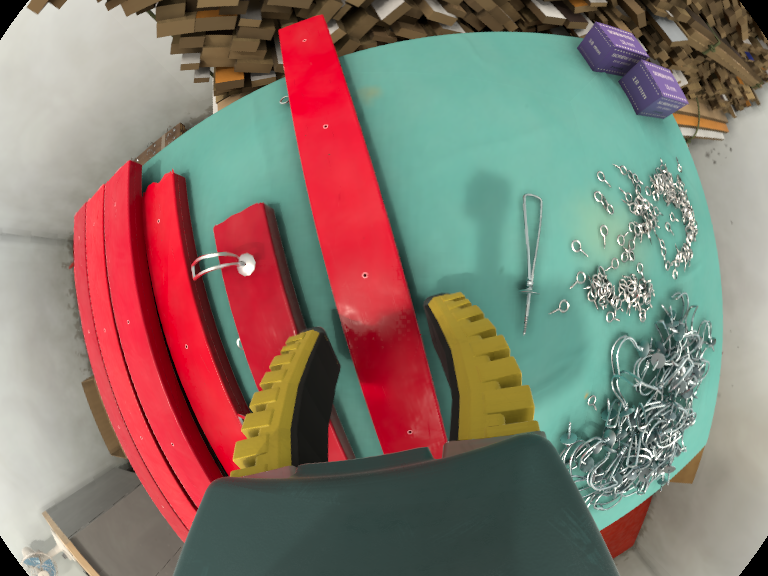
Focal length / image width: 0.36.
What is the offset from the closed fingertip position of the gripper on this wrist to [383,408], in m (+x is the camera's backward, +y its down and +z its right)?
(-0.021, 0.047, 0.002)

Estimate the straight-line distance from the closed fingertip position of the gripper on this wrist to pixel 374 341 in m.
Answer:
0.021

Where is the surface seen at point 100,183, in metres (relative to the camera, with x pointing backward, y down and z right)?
(-0.844, -0.569, -1.543)

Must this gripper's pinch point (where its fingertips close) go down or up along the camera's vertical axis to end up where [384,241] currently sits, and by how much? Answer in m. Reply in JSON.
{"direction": "up", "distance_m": 0.053}

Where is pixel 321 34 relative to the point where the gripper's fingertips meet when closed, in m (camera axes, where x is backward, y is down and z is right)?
(-0.017, -0.235, -0.049)

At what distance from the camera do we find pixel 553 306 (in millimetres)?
167

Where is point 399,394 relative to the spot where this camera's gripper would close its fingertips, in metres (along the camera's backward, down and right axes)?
(-0.020, 0.038, 0.011)

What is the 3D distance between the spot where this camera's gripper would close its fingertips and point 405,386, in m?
0.040

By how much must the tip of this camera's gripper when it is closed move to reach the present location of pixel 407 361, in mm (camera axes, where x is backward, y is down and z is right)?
(-19, 16, 16)

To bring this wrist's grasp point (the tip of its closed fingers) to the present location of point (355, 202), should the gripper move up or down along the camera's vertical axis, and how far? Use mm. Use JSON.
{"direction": "up", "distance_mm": 77}

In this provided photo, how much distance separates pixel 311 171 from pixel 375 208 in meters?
0.048

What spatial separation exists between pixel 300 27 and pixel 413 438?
0.336m

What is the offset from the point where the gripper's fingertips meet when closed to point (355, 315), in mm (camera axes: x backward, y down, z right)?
(-20, -11, -14)

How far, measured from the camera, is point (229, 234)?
0.534 ft

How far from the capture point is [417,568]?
24mm

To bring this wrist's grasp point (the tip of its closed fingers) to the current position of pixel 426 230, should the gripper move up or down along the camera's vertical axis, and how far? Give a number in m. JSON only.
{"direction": "up", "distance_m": 0.063}

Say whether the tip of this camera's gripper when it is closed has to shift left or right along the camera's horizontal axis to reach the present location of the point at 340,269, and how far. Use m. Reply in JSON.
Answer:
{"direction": "left", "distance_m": 0.023}

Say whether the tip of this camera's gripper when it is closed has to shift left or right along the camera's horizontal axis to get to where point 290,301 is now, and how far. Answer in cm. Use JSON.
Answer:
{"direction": "left", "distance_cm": 5.6}

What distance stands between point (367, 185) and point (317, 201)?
0.104 ft

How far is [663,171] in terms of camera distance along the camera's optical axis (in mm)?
149
